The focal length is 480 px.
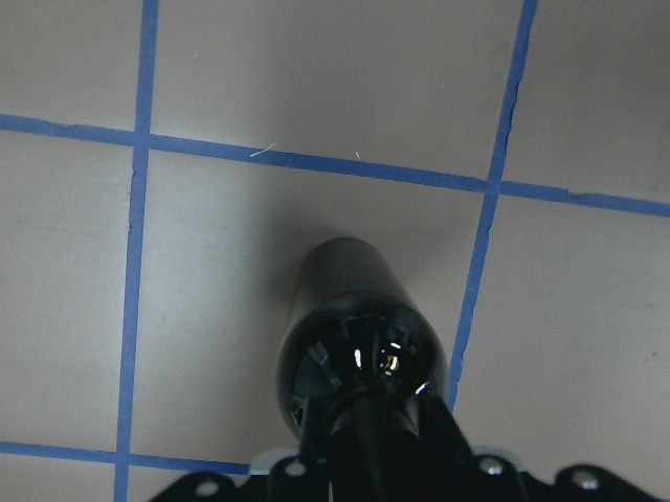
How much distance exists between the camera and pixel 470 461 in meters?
0.116

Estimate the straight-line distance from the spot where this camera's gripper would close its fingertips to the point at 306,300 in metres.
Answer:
0.081

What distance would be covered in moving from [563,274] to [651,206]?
7.9 centimetres

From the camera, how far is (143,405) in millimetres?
360

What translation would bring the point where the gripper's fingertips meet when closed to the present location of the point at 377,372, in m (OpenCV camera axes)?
(0.002, -0.015, 0.013)

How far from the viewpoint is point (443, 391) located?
0.637 feet

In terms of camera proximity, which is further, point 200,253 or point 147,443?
point 147,443

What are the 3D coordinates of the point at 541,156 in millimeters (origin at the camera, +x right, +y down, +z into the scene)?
(141, -66, 337)

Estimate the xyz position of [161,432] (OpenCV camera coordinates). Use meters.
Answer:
(-0.134, 0.138, 0.365)

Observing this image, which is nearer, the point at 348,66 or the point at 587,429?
the point at 348,66

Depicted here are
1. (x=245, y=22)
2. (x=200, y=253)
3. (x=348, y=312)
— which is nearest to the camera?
(x=348, y=312)

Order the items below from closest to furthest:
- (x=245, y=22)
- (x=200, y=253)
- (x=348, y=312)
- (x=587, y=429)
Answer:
(x=348, y=312) → (x=245, y=22) → (x=200, y=253) → (x=587, y=429)

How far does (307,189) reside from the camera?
1.094 feet

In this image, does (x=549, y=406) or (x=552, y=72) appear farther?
(x=549, y=406)

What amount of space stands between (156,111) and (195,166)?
4.3 cm

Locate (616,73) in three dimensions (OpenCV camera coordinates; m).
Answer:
(0.188, -0.120, 0.328)

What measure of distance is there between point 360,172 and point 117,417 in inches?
10.06

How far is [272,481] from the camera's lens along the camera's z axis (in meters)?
0.109

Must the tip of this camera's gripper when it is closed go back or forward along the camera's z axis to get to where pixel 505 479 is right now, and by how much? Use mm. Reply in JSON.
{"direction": "back", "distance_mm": 52}

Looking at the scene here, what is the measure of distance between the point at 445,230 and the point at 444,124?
7.3cm

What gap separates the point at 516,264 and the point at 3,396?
0.388 m

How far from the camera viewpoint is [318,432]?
0.439 ft

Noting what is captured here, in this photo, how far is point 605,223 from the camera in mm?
349

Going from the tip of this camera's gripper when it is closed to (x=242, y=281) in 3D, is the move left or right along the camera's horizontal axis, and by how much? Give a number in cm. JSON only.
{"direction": "left", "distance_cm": 8.1}

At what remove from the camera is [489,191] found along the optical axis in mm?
340

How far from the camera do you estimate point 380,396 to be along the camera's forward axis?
16.3 cm

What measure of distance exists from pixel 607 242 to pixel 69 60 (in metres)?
0.388
